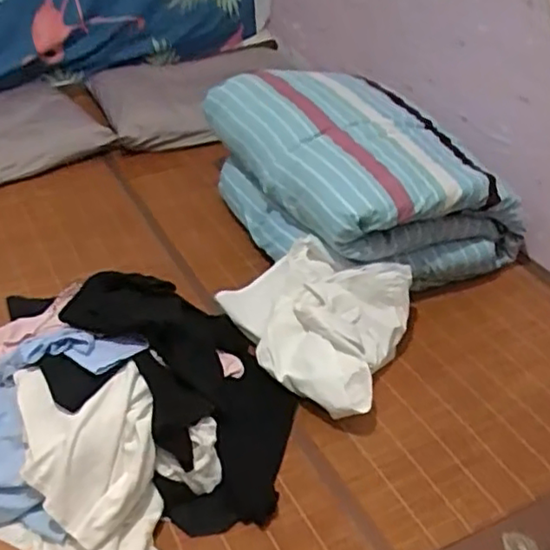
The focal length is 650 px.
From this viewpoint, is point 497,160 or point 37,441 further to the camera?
point 497,160

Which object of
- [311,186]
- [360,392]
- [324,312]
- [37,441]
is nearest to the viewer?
[37,441]

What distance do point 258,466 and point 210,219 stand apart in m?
0.813

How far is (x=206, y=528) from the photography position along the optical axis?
987 mm

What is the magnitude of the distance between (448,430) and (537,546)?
230 mm

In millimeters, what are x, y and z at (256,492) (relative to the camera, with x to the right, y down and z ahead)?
(-30, 349, 1029)

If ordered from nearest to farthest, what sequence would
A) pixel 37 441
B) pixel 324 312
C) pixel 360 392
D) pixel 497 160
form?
pixel 37 441 < pixel 360 392 < pixel 324 312 < pixel 497 160

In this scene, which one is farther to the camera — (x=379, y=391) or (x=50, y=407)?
(x=379, y=391)

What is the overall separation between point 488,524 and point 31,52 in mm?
1882

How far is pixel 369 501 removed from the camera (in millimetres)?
1036

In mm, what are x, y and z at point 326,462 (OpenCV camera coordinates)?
(87, 317, 1089)

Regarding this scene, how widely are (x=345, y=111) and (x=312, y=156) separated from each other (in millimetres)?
143

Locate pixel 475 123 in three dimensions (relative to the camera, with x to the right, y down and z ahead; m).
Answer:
(0.506, -0.380, 1.711)

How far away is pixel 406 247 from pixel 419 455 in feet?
1.397

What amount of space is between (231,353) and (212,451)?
0.268 m

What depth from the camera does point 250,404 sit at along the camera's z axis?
1.175m

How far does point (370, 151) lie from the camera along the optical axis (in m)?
1.411

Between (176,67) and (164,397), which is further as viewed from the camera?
(176,67)

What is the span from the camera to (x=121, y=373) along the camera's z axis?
3.238 ft

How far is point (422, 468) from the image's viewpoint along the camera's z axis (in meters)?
1.081

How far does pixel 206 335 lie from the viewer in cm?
125.3

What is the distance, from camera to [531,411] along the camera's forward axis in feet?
3.846

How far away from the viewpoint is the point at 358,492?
3.433ft
